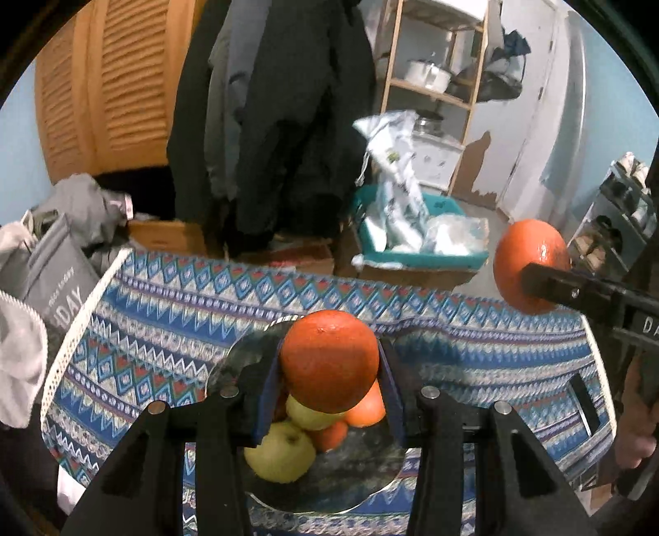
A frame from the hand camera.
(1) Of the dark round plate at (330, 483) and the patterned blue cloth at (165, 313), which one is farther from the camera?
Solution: the patterned blue cloth
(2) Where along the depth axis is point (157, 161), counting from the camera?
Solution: 20.7 in
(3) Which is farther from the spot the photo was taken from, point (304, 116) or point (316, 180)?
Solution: point (316, 180)
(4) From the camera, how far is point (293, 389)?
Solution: 3.9 in
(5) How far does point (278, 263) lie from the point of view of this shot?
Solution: 30.2 in
